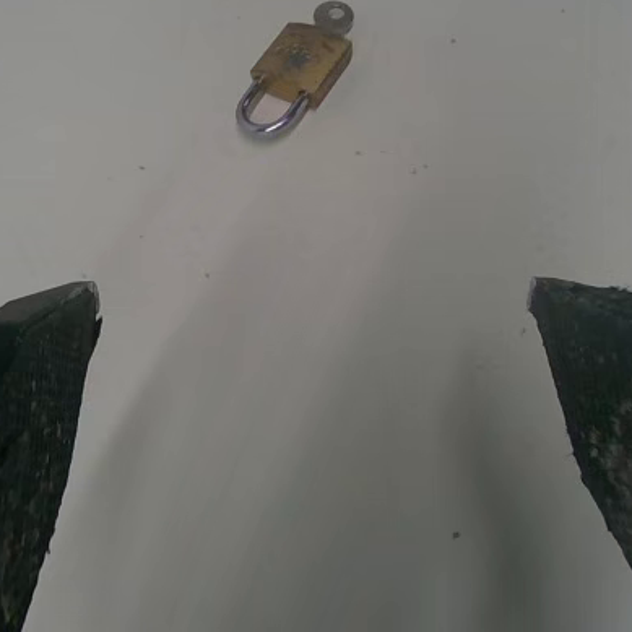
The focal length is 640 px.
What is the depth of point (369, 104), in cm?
18.6
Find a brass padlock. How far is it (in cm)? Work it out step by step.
Position in the image: (304, 62)
Opposite edges: (268, 47), (327, 93)
Size in the image = √((327 - 268)² + (93 - 47)²) = 75 px
Real size ≈ 2.3 cm
Distance = focal length · real size / size in the image = 640 · 2.3 / 75 = 19.6 cm
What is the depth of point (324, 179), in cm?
17.7
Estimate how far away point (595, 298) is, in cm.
8.8
